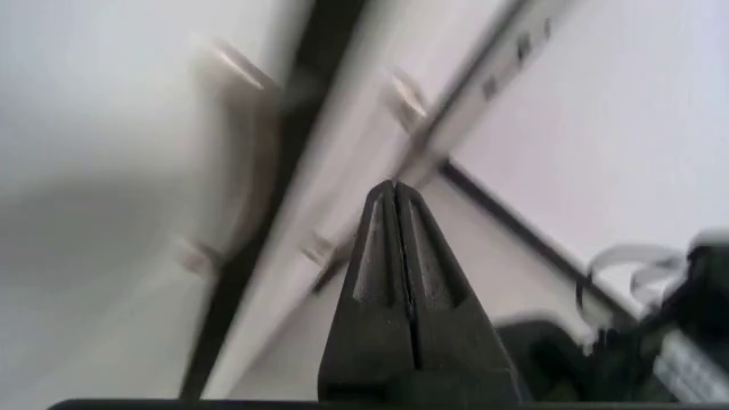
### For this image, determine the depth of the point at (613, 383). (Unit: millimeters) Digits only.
242

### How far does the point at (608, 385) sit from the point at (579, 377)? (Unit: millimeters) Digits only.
17

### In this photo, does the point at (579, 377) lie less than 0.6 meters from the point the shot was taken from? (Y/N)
Y

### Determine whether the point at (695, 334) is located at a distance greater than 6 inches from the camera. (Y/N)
Y

